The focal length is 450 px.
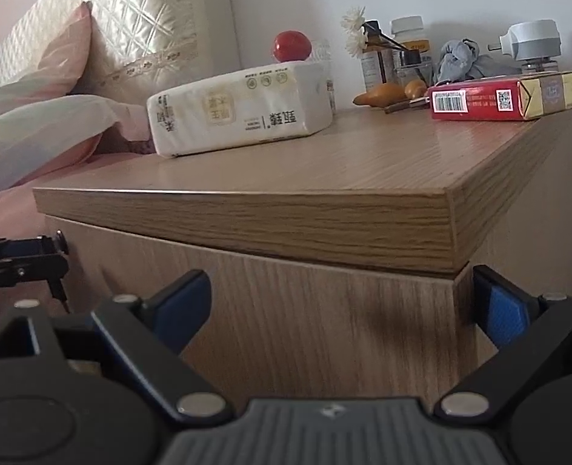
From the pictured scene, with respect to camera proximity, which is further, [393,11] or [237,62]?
[237,62]

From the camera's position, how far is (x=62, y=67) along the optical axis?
0.750 m

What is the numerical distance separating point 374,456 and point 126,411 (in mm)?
35

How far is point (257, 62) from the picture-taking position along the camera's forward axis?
2.373 ft

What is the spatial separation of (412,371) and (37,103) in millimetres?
634

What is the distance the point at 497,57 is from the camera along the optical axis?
0.445 m

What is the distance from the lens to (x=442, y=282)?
0.423 ft

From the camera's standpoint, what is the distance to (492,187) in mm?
131

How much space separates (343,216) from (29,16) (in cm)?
132.5

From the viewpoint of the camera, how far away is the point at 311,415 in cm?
5.9

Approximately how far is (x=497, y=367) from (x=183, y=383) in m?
0.050

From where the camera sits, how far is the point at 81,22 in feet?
2.546

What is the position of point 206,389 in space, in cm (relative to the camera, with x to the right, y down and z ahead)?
(-1.3, 2.5, 6.6)

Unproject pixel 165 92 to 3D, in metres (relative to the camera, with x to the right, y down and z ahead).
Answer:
(-0.100, -0.111, 0.346)

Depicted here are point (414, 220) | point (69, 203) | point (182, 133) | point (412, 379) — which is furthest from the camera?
point (182, 133)

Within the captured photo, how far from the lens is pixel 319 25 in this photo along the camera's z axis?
629 mm

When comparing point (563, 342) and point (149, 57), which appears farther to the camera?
point (149, 57)

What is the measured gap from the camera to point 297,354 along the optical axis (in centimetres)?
19.1

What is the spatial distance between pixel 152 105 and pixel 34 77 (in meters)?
0.539

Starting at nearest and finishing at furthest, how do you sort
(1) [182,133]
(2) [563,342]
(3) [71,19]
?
(2) [563,342] → (1) [182,133] → (3) [71,19]

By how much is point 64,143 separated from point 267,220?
498mm

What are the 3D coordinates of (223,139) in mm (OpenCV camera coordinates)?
(-49, -70, 338)

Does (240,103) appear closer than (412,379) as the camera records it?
No
